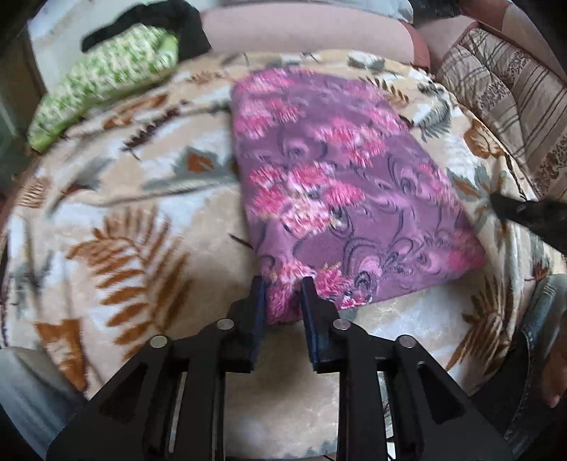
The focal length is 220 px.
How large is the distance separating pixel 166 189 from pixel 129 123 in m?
0.252

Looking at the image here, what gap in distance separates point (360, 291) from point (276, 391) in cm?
8.9

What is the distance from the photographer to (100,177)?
228mm

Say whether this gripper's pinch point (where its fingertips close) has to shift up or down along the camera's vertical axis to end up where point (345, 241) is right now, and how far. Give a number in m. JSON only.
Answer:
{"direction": "up", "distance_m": 0.029}

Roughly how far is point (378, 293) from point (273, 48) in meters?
0.610

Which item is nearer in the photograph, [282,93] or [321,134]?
[321,134]

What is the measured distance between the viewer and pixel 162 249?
16.9 centimetres

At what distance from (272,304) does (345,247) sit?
2.29 inches

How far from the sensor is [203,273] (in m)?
0.160

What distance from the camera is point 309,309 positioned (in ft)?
0.300

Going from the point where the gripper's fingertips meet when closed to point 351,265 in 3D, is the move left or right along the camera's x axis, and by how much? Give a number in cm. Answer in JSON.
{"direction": "right", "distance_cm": 4.5}

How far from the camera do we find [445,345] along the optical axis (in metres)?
0.127

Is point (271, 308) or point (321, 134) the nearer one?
point (271, 308)

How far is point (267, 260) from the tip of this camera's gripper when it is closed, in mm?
20

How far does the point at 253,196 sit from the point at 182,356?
11.6cm

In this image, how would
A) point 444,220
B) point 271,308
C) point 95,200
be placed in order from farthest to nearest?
point 95,200
point 444,220
point 271,308

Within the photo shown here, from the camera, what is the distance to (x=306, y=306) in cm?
9.4

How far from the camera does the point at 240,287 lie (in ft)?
0.509

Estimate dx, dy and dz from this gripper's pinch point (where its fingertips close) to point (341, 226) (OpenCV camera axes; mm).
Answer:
(40, -39, 10)

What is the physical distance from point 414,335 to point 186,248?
7.79 inches

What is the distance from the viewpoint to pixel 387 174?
0.164m

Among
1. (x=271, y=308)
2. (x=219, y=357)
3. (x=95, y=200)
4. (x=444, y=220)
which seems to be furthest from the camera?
(x=95, y=200)

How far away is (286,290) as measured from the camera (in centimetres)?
12.5

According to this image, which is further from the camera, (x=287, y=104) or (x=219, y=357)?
(x=287, y=104)

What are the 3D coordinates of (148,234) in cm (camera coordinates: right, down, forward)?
(-12.4, 0.1, 17.7)

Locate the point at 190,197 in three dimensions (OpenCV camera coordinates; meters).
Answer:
(-0.088, -0.034, 0.198)

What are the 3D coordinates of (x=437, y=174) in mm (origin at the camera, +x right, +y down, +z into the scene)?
(156, -58, 171)
